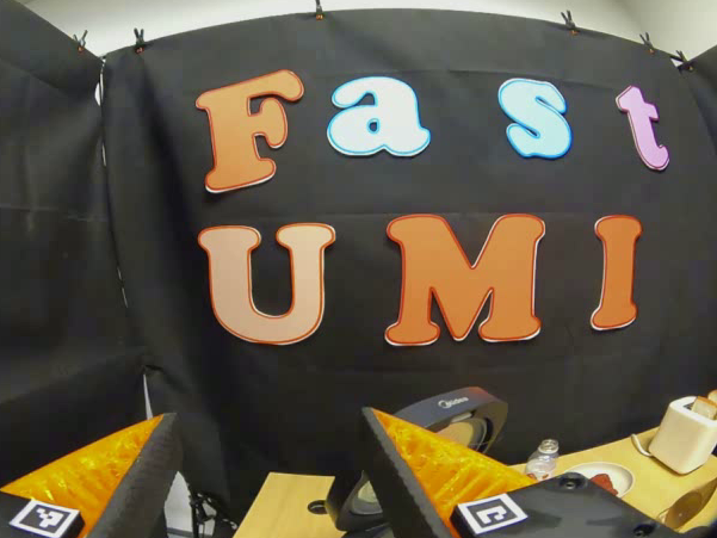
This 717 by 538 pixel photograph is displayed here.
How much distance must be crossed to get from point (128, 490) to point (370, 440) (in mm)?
93

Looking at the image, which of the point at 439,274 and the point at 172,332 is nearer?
the point at 439,274

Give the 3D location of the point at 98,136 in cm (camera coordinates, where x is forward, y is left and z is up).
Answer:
(79.5, 68.4, 41.7)

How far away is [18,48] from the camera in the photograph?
0.435m

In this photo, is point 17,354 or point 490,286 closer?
point 17,354

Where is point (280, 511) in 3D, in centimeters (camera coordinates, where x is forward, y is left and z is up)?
(65.9, 12.4, -59.8)

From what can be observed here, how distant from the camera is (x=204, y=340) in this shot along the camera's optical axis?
0.924 metres

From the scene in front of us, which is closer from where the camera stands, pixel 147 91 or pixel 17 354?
pixel 17 354

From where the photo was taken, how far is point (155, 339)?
2.890ft

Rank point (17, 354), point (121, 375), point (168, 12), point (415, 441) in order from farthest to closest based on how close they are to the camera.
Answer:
point (168, 12), point (121, 375), point (17, 354), point (415, 441)

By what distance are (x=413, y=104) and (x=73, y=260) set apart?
2.903 ft

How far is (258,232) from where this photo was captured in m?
0.837

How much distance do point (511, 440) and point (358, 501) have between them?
2.094ft

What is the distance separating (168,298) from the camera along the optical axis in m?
0.884

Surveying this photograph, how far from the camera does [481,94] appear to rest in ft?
2.649

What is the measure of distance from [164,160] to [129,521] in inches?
39.02

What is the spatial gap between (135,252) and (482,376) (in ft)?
3.030

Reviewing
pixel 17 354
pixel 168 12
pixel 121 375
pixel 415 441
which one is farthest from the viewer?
pixel 168 12

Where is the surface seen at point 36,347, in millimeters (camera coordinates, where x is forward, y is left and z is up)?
(502, 578, -180)

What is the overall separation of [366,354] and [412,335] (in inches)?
4.43

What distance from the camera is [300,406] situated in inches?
34.57

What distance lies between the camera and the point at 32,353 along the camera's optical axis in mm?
489

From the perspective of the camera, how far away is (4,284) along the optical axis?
0.446 m
